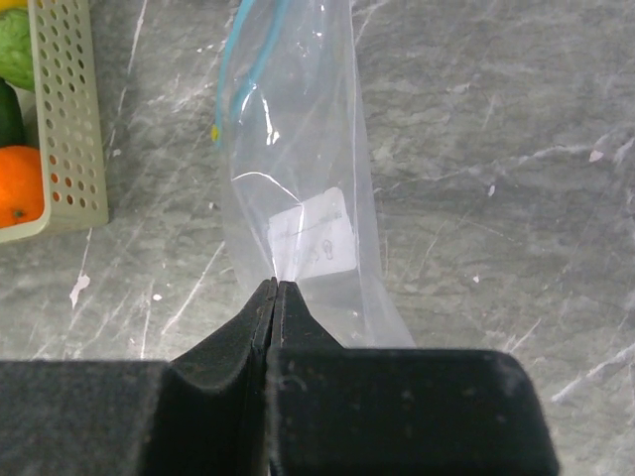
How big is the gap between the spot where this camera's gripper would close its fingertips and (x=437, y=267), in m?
0.213

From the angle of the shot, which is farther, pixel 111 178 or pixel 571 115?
pixel 111 178

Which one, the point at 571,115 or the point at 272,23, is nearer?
the point at 571,115

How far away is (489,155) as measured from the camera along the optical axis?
33.3cm

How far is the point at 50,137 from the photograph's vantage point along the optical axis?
0.325 metres

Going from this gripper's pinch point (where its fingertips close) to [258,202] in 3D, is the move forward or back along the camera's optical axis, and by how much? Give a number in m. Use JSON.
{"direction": "forward", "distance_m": 0.213}

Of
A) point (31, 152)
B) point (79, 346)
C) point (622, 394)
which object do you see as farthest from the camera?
point (79, 346)

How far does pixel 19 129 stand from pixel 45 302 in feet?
0.541

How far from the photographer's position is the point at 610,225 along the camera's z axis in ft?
1.033

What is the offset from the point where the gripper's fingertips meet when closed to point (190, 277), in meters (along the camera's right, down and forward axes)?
(-0.099, 0.016, 0.223)

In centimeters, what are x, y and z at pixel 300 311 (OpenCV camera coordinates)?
(-0.5, 1.8, 10.7)

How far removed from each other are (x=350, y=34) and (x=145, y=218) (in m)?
0.241

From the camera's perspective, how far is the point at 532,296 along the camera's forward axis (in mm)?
321

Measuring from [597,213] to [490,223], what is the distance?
7.3 centimetres

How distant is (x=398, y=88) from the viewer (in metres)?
0.350

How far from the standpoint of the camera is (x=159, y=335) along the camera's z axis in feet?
1.227

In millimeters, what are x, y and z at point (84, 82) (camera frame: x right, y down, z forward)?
(-215, -143, 383)

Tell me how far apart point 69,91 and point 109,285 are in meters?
0.174

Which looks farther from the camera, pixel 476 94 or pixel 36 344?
pixel 36 344

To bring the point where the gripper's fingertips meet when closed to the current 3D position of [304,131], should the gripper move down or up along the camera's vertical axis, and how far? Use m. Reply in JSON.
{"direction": "up", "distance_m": 0.108}

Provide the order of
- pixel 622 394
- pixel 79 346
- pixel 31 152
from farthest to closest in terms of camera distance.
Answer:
pixel 79 346, pixel 31 152, pixel 622 394

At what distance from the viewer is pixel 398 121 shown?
1.141ft

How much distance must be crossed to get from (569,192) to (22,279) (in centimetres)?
48.7

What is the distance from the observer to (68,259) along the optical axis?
397 mm

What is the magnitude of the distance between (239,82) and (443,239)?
219 mm

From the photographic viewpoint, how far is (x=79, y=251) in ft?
1.297

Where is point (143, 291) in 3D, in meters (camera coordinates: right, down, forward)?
(-0.157, 0.048, 0.380)
